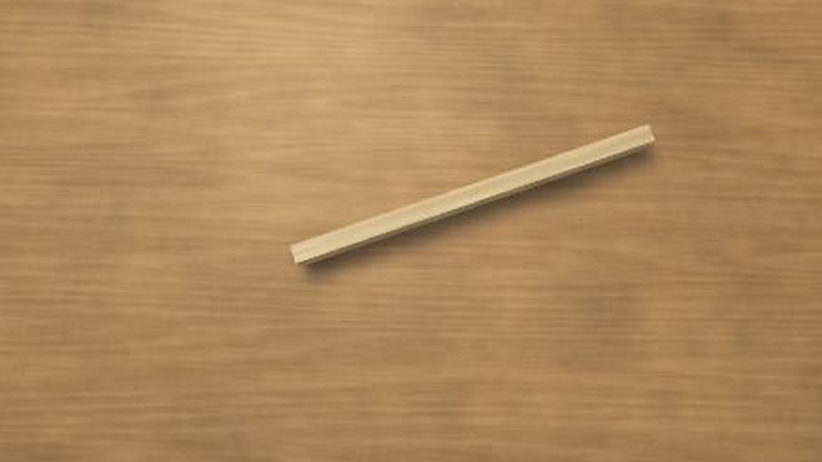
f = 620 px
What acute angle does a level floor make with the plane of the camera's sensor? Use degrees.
8
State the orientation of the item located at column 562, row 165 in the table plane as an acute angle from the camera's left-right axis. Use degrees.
19
